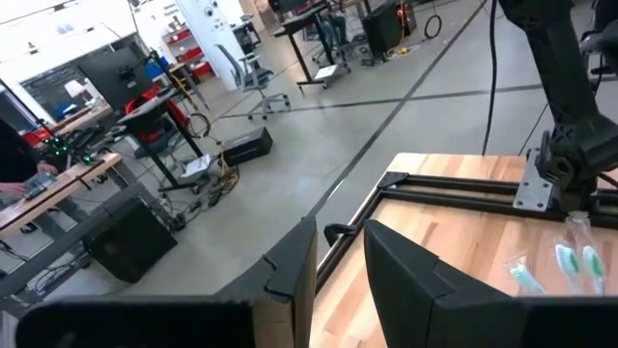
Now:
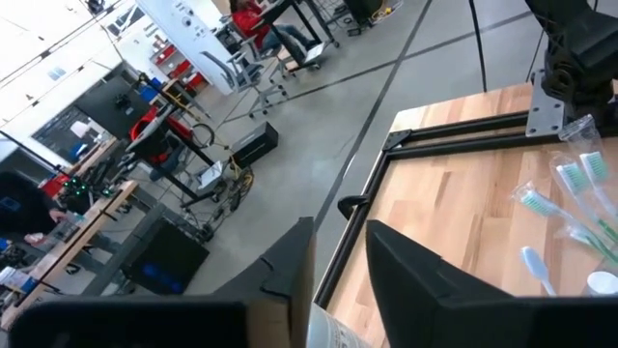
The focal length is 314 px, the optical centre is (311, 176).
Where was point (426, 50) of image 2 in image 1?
[432, 97]
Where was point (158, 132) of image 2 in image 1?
[155, 112]
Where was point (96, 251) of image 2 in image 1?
[59, 215]
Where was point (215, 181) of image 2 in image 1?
[200, 173]
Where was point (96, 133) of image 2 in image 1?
[89, 97]
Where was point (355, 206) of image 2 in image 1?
[341, 234]
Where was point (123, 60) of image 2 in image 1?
[136, 32]
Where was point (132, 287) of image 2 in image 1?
[88, 261]
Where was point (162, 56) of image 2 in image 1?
[175, 38]
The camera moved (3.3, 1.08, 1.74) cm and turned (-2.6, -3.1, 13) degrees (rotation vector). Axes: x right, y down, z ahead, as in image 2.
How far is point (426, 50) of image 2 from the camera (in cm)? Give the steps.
Same point in image 1: (432, 97)
Lens distortion: small
Without the rotation = (432, 97) rotated by (2.6, 3.1, -13) degrees = (430, 52)
Parallax in x = 430 - 426 = 4 px, too small to triangulate
Depth: about 289.5 cm
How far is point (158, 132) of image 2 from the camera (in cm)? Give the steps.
Same point in image 1: (155, 112)
Lens distortion: small
Without the rotation = (155, 112) rotated by (2.6, 3.1, -13) degrees = (163, 133)
Parallax in x = 163 - 158 = 5 px, too small to triangulate
Depth: about 322.8 cm
